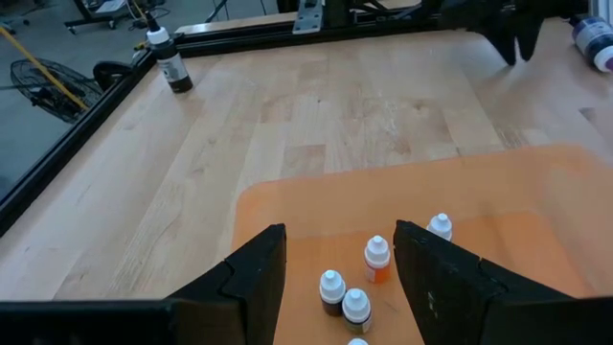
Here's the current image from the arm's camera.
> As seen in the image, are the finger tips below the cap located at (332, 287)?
No.
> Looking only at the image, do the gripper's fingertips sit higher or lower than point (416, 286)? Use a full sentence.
In the image, the gripper's fingertips appear higher than point (416, 286).
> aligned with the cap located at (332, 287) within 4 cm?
no
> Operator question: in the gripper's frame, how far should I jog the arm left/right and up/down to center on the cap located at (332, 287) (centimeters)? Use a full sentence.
It's 0.5 cm to the right and 8.2 cm down in the gripper's frame.
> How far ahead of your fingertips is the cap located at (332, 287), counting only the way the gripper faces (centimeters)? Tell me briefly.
Roughly 6.8 cm ahead of the tips.
